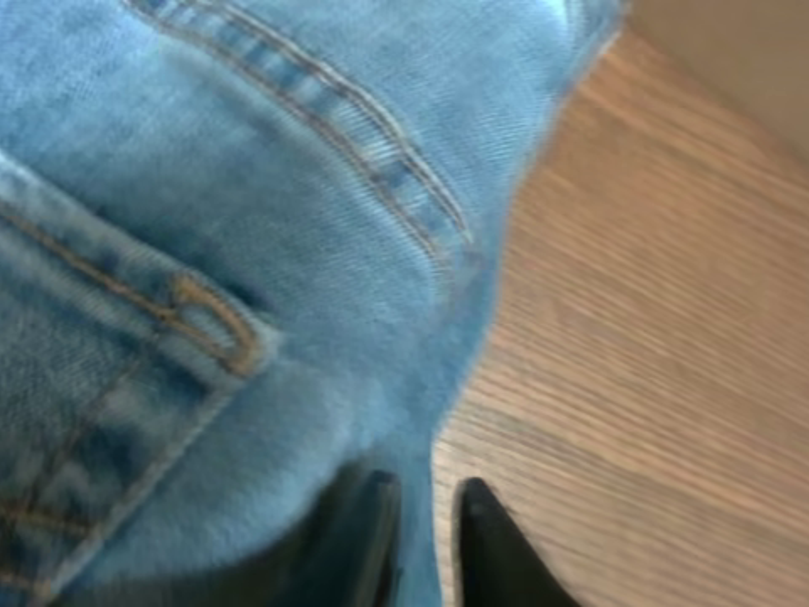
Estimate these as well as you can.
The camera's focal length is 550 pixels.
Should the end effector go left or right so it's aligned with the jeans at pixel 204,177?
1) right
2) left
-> 2)
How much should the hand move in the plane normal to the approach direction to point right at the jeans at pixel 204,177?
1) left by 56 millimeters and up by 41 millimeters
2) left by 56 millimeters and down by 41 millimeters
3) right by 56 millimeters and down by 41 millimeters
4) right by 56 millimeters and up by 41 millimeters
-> 1)
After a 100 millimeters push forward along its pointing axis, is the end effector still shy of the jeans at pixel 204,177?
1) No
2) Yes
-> 1)
